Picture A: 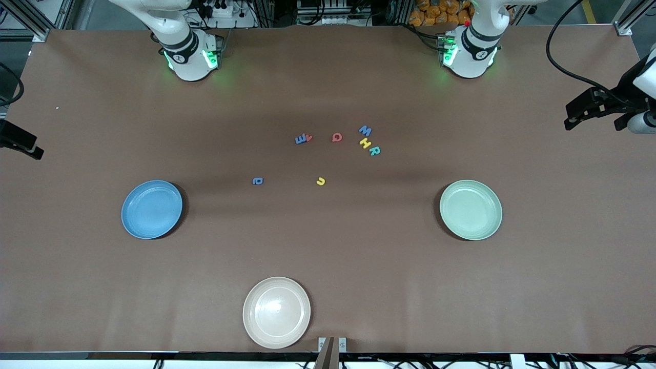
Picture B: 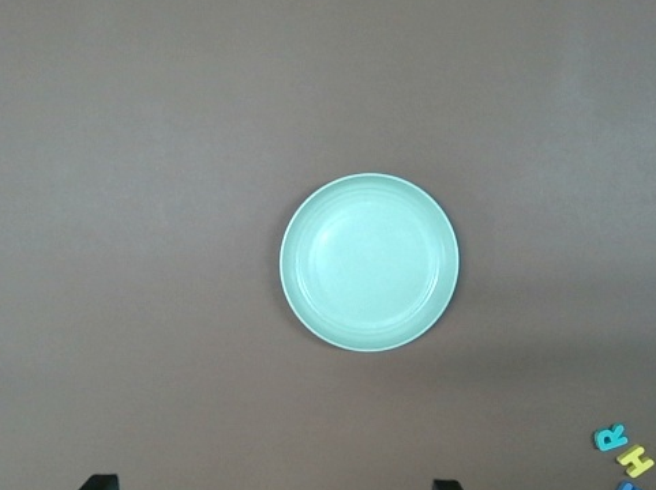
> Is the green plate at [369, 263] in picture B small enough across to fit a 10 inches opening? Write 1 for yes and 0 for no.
1
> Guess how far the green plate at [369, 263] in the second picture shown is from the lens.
approx. 24.0 inches
